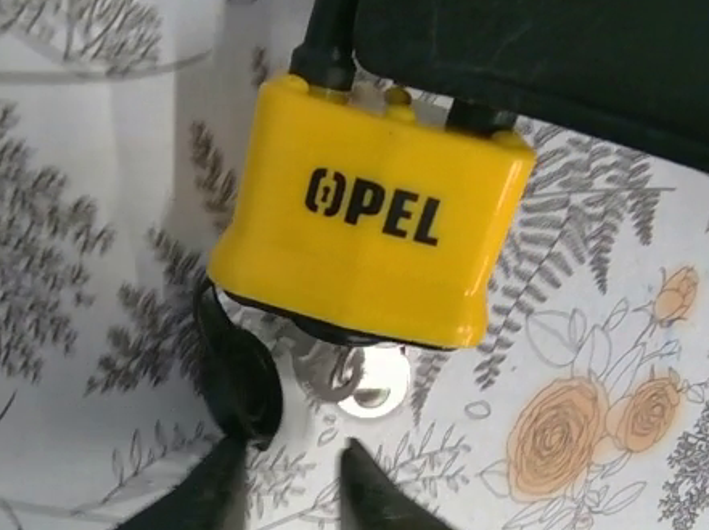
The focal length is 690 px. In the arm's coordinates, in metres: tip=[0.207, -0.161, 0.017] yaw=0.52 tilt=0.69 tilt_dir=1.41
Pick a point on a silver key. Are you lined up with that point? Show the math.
Silver key: pixel (370, 379)
Where the gripper would land if lowered straight down: (280, 441)
Error right in the image ≈ 0.024 m
Error up in the image ≈ 0.009 m
Image right, in the arm's axes = (cos(yaw), sin(yaw)) = (cos(0.52), sin(0.52)) = (0.868, 0.497)
Image up, in the arm's axes = (-sin(yaw), cos(yaw)) = (-0.497, 0.868)
Move = error right · image right + error up · image up = 0.024 · (0.868, 0.497) + 0.009 · (-0.497, 0.868) = (0.016, 0.020) m
New position = tip + move = (0.207, -0.161) + (0.016, 0.020) = (0.223, -0.141) m
Distance to move = √(0.016² + 0.020²) = 0.026 m
Lined up (within 0.02 m)? 0.026 ≥ 0.02, so no
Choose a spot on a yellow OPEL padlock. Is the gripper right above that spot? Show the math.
Yellow OPEL padlock: pixel (370, 235)
Where the gripper would land if lowered straight down: (280, 441)
Error right in the image ≈ 0.000 m
Error up in the image ≈ 0.050 m
Image right, in the arm's axes = (cos(yaw), sin(yaw)) = (cos(0.52), sin(0.52)) = (0.868, 0.497)
Image up, in the arm's axes = (-sin(yaw), cos(yaw)) = (-0.497, 0.868)
Move = error right · image right + error up · image up = 0.000 · (0.868, 0.497) + 0.050 · (-0.497, 0.868) = (-0.025, 0.043) m
New position = tip + move = (0.207, -0.161) + (-0.025, 0.043) = (0.182, -0.118) m
Distance to move = √((-0.025)² + 0.043²) = 0.050 m
Lined up (within 0.02 m)? 0.050 ≥ 0.02, so no
